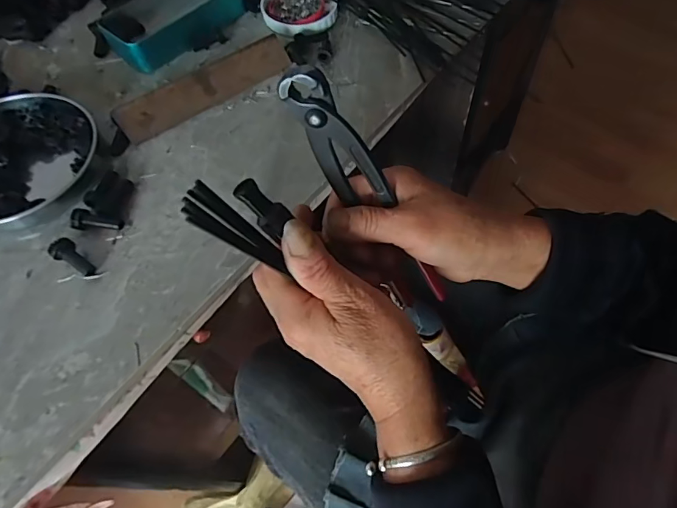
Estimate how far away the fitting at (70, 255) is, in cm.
36.2
